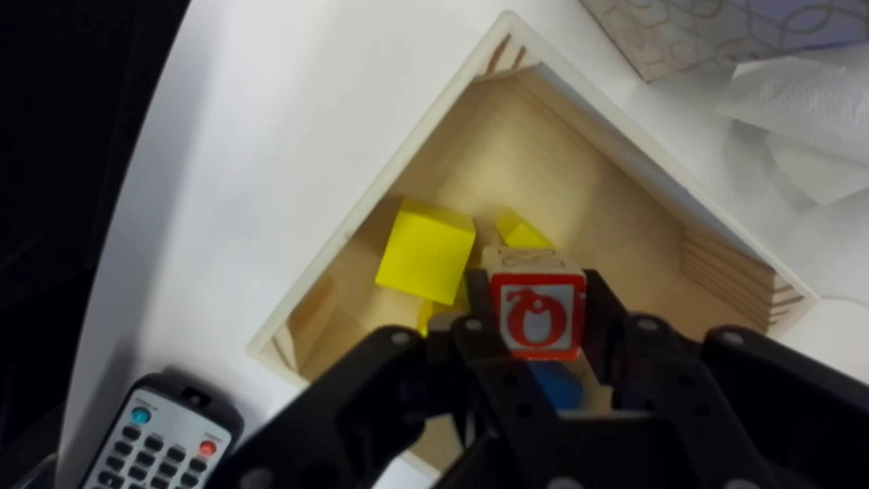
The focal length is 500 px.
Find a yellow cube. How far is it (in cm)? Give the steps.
Location: (432, 235)
Opposite edges: (389, 238), (466, 264)
Size in pixels = sqrt((466 - 389)^2 + (264 - 238)^2) = 81 px
True size ≈ 2.6 cm
Depth = focal length * true size / size in pixels = 500 * 2.6 / 81 = 16.0 cm
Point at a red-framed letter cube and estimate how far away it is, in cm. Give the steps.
Location: (535, 277)
Opposite edges: (493, 301), (584, 306)
Size in pixels = sqrt((584 - 493)^2 + (306 - 301)^2) = 91 px
True size ≈ 2.7 cm
Depth = focal length * true size / size in pixels = 500 * 2.7 / 91 = 14.8 cm
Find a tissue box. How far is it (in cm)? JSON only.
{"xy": [674, 34], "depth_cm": 15.1}
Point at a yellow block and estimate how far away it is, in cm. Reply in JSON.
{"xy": [520, 236], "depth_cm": 18.8}
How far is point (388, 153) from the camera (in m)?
0.199
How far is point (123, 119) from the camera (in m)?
0.956
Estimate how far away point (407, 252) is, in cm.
16.1
